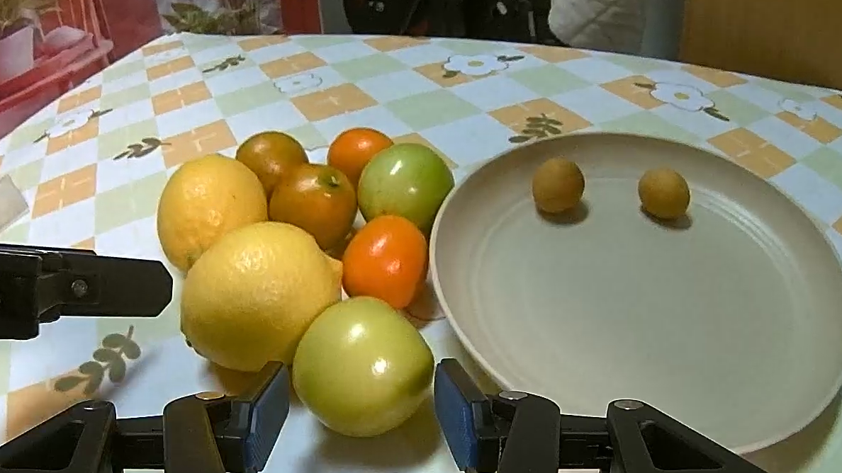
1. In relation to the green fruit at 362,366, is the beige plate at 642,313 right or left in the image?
Right
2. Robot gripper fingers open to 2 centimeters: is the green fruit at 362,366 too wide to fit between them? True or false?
True
